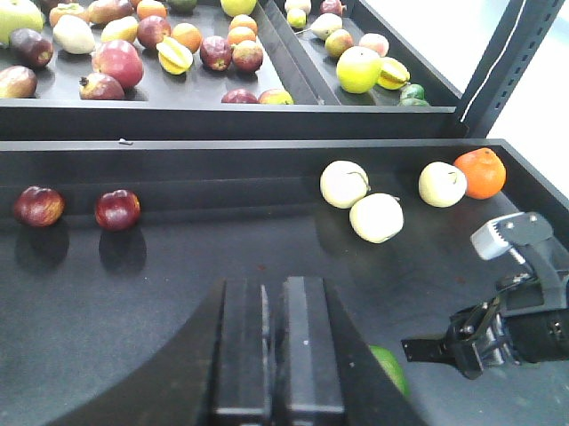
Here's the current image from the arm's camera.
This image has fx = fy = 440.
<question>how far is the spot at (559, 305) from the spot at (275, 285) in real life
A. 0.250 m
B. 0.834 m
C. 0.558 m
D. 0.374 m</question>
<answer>D. 0.374 m</answer>
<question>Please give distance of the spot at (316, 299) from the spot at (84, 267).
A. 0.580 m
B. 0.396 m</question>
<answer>A. 0.580 m</answer>
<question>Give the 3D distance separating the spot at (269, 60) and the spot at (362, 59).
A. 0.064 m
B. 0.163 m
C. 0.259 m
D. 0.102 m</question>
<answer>C. 0.259 m</answer>
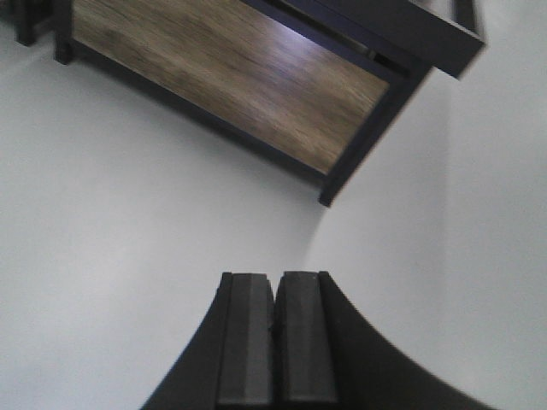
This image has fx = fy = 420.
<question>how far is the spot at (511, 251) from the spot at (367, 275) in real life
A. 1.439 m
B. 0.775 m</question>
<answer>B. 0.775 m</answer>
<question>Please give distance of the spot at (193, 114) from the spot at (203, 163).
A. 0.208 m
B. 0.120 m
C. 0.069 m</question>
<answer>A. 0.208 m</answer>
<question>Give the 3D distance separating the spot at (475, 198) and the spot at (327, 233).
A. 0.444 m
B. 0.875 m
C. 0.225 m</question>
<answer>B. 0.875 m</answer>
